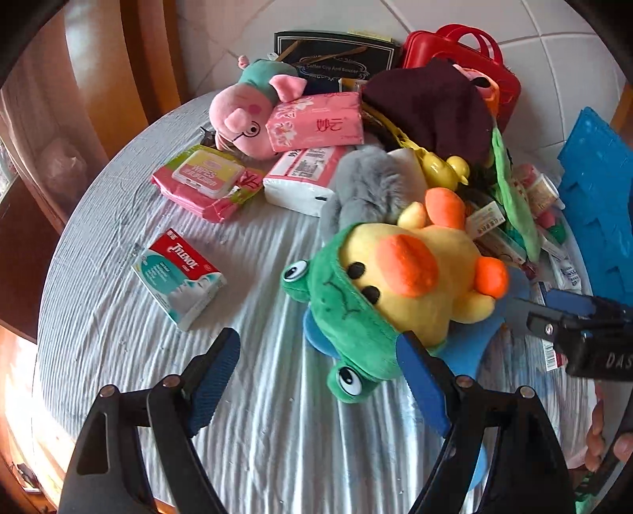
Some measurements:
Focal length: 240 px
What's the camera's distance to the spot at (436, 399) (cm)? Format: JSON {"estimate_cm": 6.5}
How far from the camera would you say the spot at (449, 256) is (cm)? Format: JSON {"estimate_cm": 16.6}
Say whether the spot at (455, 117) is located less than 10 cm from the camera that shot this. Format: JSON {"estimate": false}
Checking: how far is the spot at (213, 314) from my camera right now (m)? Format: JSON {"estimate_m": 0.219}
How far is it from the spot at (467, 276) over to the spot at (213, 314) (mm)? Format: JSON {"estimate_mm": 229}
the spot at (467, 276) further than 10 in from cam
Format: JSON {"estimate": false}
